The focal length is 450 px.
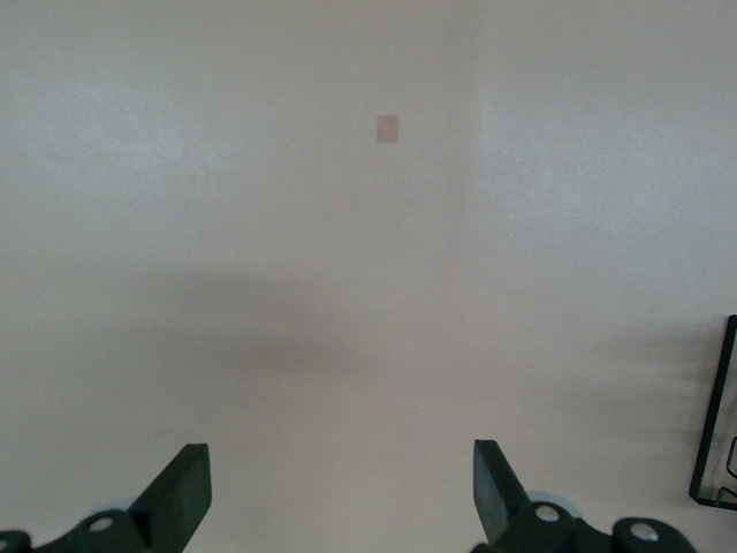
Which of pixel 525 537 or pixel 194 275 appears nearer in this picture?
pixel 525 537

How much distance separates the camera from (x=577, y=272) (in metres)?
0.50

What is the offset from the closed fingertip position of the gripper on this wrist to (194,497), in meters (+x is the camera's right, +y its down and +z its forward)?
(-0.045, 0.004, -0.027)

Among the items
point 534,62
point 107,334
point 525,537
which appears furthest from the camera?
point 107,334

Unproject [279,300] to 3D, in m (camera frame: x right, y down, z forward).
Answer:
(-0.111, 0.022, 0.533)

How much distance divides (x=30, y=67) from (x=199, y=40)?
0.676 ft

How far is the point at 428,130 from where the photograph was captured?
19.48 inches

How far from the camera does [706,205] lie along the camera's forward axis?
1.587 feet

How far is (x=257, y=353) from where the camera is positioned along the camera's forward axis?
0.54 m

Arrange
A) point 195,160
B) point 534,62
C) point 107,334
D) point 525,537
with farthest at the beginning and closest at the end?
1. point 107,334
2. point 195,160
3. point 534,62
4. point 525,537

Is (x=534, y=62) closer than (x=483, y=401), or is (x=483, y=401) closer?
(x=534, y=62)

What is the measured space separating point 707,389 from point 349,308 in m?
0.42

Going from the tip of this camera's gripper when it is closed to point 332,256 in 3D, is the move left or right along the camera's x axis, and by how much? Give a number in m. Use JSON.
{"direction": "left", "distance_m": 0.036}

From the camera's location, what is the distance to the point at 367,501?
558mm

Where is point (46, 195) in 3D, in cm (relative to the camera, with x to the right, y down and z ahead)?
(-39.5, -10.5, 53.6)

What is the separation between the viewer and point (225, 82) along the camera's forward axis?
1.653 feet

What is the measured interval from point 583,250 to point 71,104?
616mm

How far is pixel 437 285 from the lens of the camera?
51.7 cm

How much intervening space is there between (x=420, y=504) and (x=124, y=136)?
57.0cm

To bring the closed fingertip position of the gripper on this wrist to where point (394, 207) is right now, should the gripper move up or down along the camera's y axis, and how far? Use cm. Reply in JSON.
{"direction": "up", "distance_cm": 14.6}

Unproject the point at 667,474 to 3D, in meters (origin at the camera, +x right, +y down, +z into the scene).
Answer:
(0.351, 0.229, 0.525)

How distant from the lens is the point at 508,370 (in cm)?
52.3

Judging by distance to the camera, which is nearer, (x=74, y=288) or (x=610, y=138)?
(x=610, y=138)

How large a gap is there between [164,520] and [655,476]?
1.940ft

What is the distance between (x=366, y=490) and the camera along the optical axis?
1.824 ft

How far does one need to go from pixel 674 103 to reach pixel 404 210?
30.8 centimetres

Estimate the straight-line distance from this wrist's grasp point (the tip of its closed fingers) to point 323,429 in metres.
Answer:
0.41
